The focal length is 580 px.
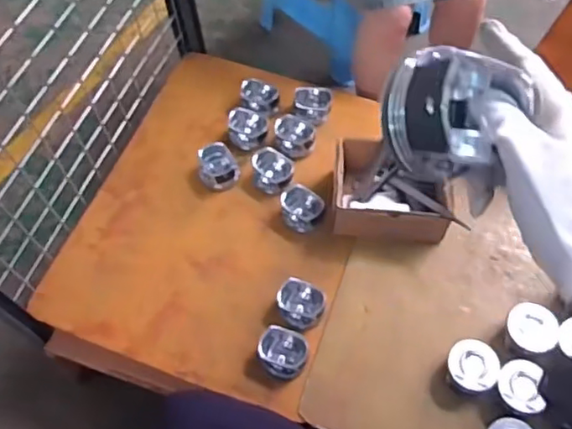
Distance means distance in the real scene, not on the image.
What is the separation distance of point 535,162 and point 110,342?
802mm

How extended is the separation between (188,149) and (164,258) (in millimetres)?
233

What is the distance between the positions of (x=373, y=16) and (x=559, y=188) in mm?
858

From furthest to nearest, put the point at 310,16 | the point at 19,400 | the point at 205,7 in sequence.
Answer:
the point at 205,7 > the point at 310,16 > the point at 19,400

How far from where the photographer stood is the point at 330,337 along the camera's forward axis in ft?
3.062

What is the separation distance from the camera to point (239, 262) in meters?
1.001

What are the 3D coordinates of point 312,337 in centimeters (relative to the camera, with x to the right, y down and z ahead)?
(4.2, 19.7, 93.4)

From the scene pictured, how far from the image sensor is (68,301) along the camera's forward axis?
3.242 feet

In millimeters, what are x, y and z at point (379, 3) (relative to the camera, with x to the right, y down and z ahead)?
(172, -386, 1069)

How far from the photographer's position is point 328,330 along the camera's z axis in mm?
938

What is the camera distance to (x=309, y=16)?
4.646 feet

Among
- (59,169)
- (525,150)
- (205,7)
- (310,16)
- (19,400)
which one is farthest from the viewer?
(205,7)

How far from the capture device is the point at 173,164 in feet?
3.686

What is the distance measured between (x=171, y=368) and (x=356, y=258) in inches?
13.90

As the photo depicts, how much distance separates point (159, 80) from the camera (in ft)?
3.903

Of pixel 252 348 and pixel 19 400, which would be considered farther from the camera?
pixel 19 400

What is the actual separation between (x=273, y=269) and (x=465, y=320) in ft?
1.070

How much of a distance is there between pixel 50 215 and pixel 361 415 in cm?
60.3

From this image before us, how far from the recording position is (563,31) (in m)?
0.993

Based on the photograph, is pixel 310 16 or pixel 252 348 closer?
pixel 252 348

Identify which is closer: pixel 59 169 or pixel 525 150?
pixel 525 150

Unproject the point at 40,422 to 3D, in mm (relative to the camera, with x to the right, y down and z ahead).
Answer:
(-481, 408, 1145)

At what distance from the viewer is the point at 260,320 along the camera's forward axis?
37.35 inches
